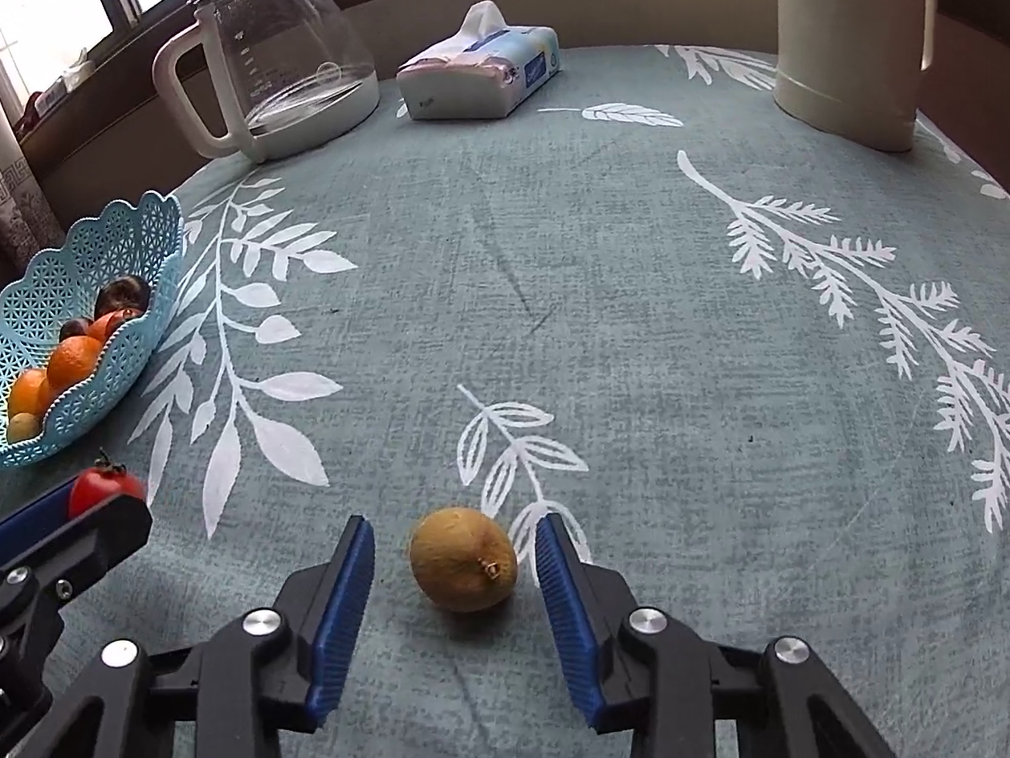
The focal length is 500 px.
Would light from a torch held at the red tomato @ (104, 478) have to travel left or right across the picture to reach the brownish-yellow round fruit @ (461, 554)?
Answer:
right
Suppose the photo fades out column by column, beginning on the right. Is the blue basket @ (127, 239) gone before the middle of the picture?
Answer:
no
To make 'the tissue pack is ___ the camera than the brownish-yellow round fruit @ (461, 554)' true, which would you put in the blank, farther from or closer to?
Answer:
farther from
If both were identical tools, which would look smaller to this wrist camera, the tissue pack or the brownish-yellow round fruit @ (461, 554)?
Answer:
the tissue pack
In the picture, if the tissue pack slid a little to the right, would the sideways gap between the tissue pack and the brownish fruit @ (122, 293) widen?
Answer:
yes
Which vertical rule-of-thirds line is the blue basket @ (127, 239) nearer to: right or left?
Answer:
left
